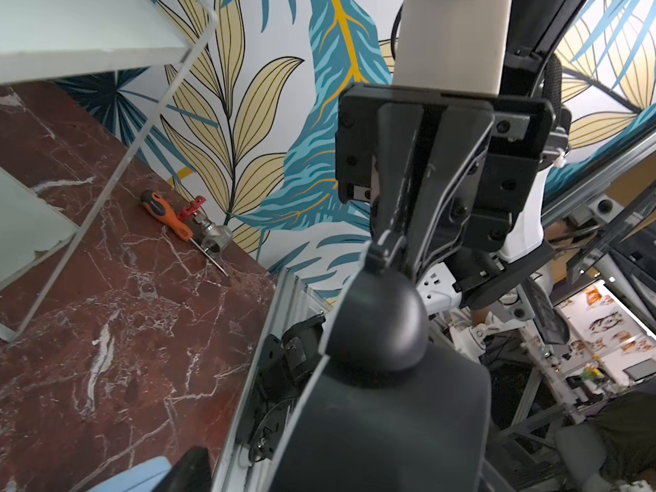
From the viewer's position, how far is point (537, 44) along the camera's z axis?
213mm

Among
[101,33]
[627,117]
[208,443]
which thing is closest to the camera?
[101,33]

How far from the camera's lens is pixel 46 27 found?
12.6 centimetres

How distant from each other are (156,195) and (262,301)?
260 millimetres

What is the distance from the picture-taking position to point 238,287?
0.653 m

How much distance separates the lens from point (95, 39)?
0.146 m

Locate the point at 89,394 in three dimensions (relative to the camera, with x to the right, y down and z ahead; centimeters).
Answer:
(-25.9, 15.1, 36.4)

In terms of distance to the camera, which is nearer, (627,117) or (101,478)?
(101,478)

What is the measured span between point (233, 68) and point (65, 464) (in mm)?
592

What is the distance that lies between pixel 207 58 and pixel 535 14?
57.8 cm

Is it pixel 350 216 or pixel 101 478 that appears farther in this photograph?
pixel 350 216

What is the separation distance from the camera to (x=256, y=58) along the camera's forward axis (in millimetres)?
623

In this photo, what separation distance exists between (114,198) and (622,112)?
0.891 metres

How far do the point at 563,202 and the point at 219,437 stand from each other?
72.5cm

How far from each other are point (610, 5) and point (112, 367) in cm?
86.5

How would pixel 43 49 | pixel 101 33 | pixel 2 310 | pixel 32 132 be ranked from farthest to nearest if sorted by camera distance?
pixel 32 132 > pixel 2 310 > pixel 101 33 > pixel 43 49

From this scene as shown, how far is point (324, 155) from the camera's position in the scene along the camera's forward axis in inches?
27.24

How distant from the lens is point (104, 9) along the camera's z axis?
168 millimetres

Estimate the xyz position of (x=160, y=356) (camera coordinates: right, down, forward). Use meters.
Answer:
(-0.223, 0.138, 0.449)

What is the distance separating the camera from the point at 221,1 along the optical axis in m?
0.590

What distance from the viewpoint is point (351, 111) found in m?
0.170

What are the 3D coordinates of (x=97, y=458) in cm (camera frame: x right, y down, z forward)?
(-23.2, 20.0, 33.3)

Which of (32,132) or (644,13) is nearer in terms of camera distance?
(32,132)
